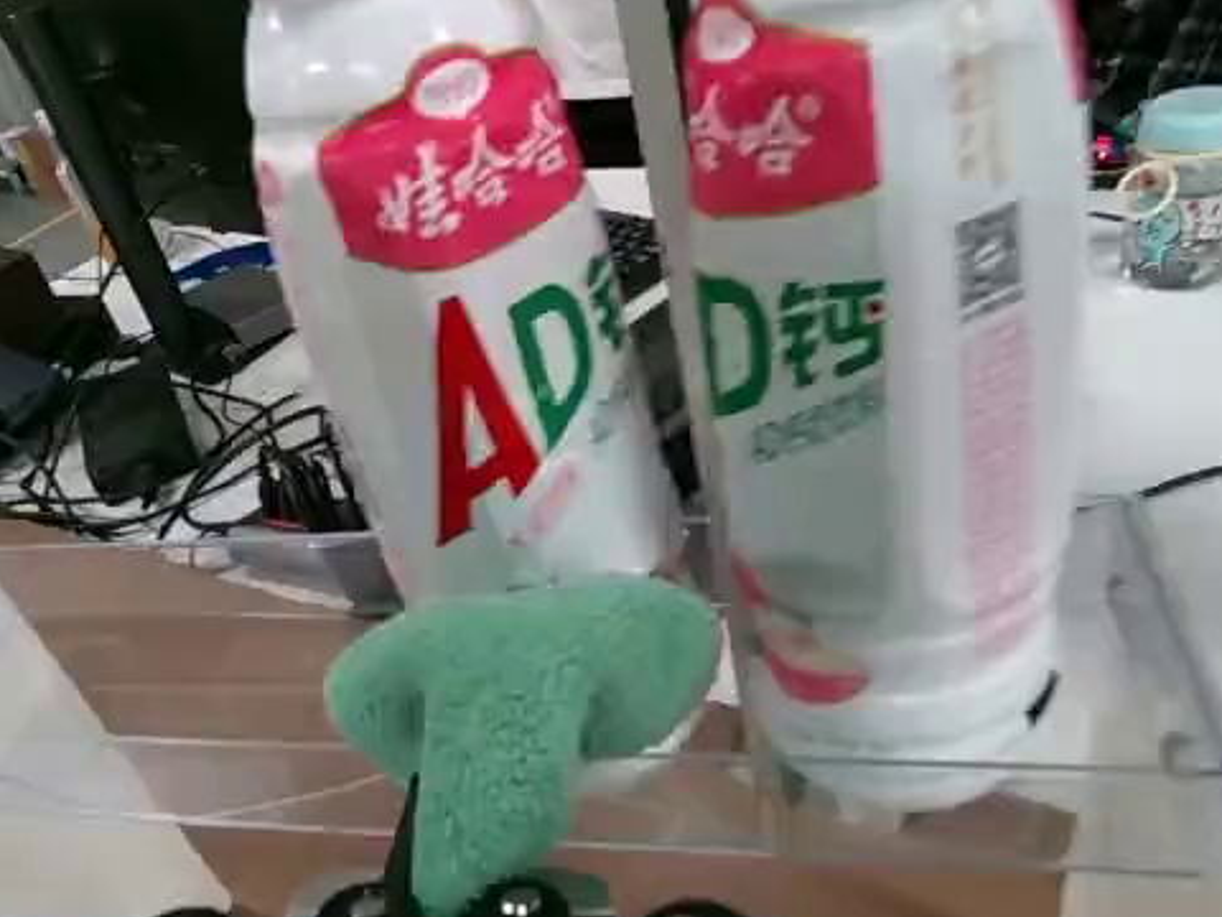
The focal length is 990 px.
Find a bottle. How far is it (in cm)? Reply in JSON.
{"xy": [887, 123], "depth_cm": 12.6}
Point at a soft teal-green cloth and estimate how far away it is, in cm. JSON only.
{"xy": [490, 696], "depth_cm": 13.5}
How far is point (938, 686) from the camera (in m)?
0.18
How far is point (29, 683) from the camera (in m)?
0.34
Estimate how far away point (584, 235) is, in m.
0.16
